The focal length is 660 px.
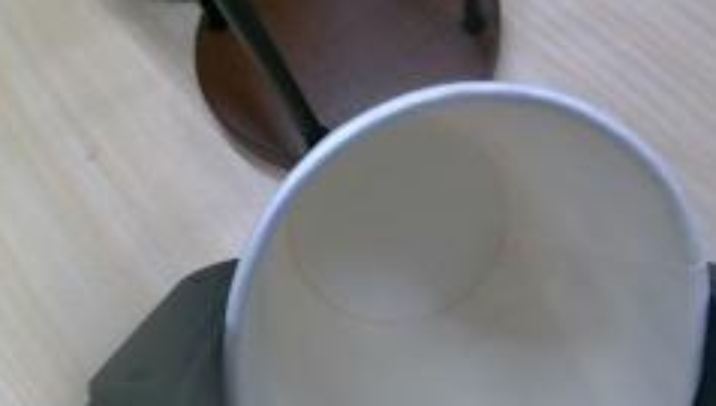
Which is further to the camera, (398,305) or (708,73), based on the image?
(708,73)

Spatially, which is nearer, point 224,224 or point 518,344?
point 518,344

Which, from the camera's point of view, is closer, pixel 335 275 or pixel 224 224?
pixel 335 275

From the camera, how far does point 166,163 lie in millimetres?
236

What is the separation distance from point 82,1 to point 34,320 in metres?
0.131

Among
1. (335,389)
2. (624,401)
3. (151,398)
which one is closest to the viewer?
(151,398)

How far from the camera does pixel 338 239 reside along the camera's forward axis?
13.9 centimetres

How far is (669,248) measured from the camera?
0.084 m

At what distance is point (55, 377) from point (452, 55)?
0.164 metres

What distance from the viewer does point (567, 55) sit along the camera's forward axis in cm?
21.8

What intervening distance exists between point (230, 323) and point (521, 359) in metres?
0.062

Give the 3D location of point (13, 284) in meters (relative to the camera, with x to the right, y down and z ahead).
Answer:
(-0.117, 0.028, 0.230)

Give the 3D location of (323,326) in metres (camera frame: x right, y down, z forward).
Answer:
(-0.007, 0.026, 0.135)

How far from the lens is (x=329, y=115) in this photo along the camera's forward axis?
0.711 ft

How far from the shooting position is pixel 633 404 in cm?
9.0

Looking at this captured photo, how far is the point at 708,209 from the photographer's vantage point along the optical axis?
0.187 metres

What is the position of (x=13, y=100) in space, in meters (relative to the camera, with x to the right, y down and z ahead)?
(-0.131, -0.038, 0.264)

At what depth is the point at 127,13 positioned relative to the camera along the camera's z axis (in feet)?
0.883

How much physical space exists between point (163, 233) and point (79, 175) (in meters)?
0.043

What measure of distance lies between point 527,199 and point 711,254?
93mm

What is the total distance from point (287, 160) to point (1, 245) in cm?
10.8

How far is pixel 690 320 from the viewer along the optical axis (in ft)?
0.273

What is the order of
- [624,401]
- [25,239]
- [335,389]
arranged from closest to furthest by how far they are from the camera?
1. [624,401]
2. [335,389]
3. [25,239]
